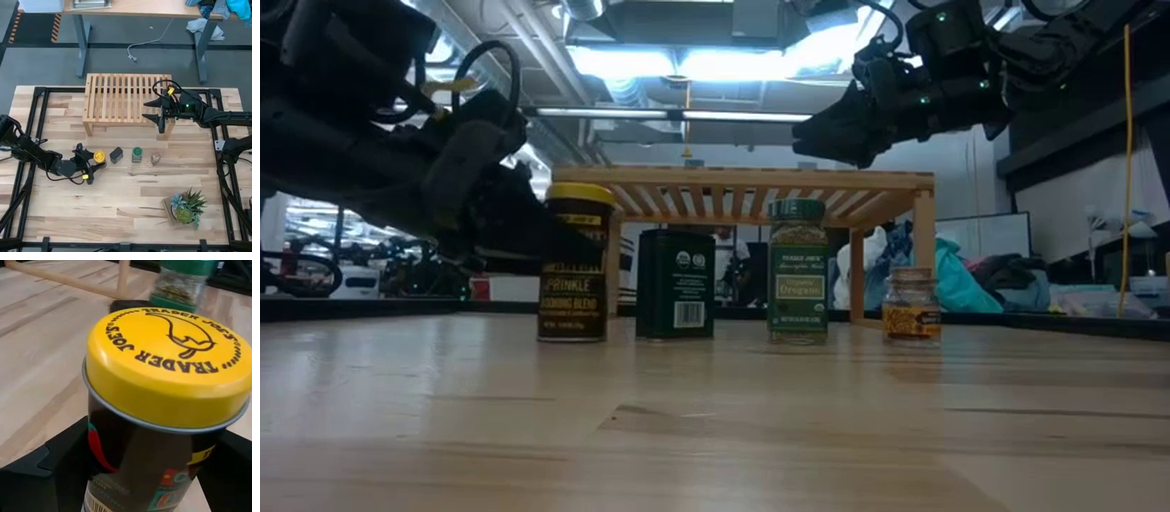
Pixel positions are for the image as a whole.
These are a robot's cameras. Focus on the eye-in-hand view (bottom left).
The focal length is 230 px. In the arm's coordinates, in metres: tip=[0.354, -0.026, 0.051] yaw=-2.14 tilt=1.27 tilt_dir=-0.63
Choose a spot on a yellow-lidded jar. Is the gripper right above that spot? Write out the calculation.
Yellow-lidded jar: pixel (168, 365)
Going straight down, the gripper lands at: (134, 428)
Gap right in the image ≈ -0.006 m (measured parallel to the ground, though from here the point appears right of the landing spot)
Gap up in the image ≈ -0.030 m (measured parallel to the ground, though from here the point appears above the landing spot)
Image right, in the arm's axes = (cos(yaw), sin(yaw)) = (cos(-2.14), sin(-2.14)) = (-0.539, -0.842)
Image up, in the arm's axes = (-sin(yaw), cos(yaw)) = (0.842, -0.539)
Move = gap right · image right + gap up · image up = -0.006 · (-0.539, -0.842) + (-0.030) · (0.842, -0.539) = (-0.022, 0.021) m
New position = tip + move = (0.354, -0.026) + (-0.022, 0.021) = (0.332, -0.005) m
Distance to move = √((-0.022)² + 0.021²) = 0.030 m
Lined up (within 0.02 m)? 0.030 ≥ 0.02, so no
